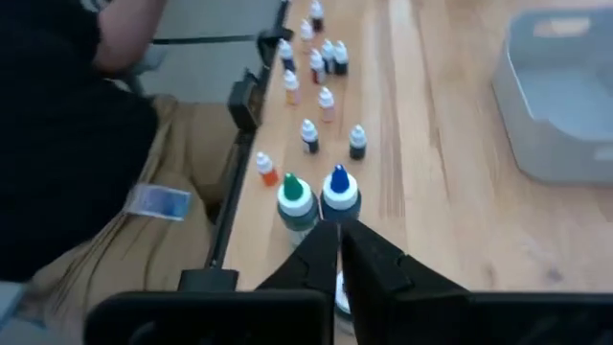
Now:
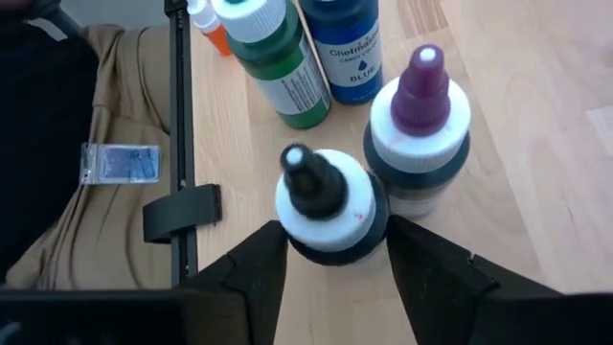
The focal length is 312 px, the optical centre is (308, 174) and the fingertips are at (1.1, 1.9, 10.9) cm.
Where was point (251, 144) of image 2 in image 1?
[268, 249]
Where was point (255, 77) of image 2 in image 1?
[285, 226]
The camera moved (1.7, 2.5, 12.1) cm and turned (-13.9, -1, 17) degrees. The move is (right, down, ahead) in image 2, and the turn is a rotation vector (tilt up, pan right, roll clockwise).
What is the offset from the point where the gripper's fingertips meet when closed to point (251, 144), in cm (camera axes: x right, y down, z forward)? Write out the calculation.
Same point in image 1: (268, 249)
Lens distortion: small
Without the rotation = (268, 249) rotated by (13.9, 1, -17) degrees = (287, 180)
Shift in x = 287 − 251 = 36 px
Pixels from centre = 287 − 308 = -21 px
Depth = (focal length × move right − pixels from centre × move ahead) / shift = (312 × 1.7 − (-21) × 12.1) / 36 = (530.4 − (-254.1)) / 36 = 784.5 / 36 = 21.8 cm
Right of the camera = (x − centre x) × depth / focal length = (251 − 308) × 21.8 / 312 = -4.0 cm
Down from the camera = (y − centre y) × depth / focal length = (144 − 174) × 21.8 / 312 = -2.1 cm
Offset = (right, down, depth) − fingertips = (-4.0, -2.1, 21.8) − (1.1, 1.9, 10.9) = (-5.1, -4.0, 10.9) cm
Between the fingers? no
